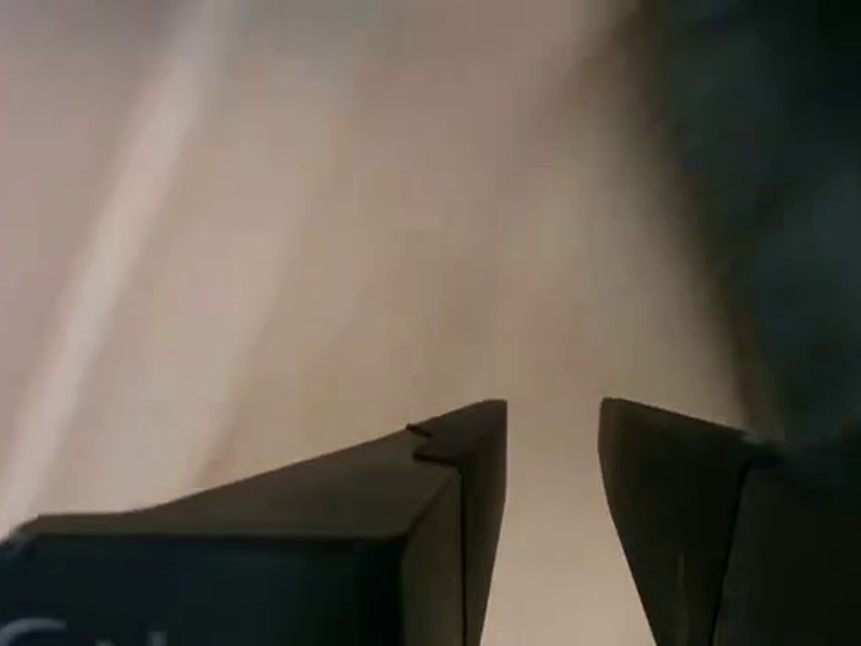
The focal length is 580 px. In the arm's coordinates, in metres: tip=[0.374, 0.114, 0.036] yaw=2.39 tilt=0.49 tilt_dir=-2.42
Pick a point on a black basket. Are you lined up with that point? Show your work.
Black basket: pixel (858, 252)
Going straight down, the gripper lands at: (537, 424)
Offset right in the image ≈ 0.079 m
Offset up in the image ≈ 0.042 m
Image right, in the arm's axes = (cos(yaw), sin(yaw)) = (cos(2.39), sin(2.39)) = (-0.731, 0.683)
Image up, in the arm's axes = (-sin(yaw), cos(yaw)) = (-0.683, -0.731)
Move = offset right · image right + offset up · image up = 0.079 · (-0.731, 0.683) + 0.042 · (-0.683, -0.731) = (-0.086, 0.023) m
Target = tip + move = (0.374, 0.114) + (-0.086, 0.023) = (0.288, 0.137) m
Length of the move = √((-0.086)² + 0.023²) = 0.089 m
Lined up (within 0.02 m)? 0.089 ≥ 0.02, so no
